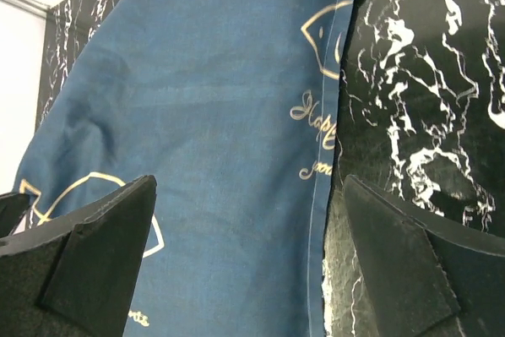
Should you shift left or right to be lined up with the pillowcase located at (x=207, y=100)? Tell me briefly.
Answer:
Looks like left.
From the camera, how far is the pillowcase located at (x=207, y=100) (centimeters)? Tell me briefly.
Answer:
37.6 cm, roughly.
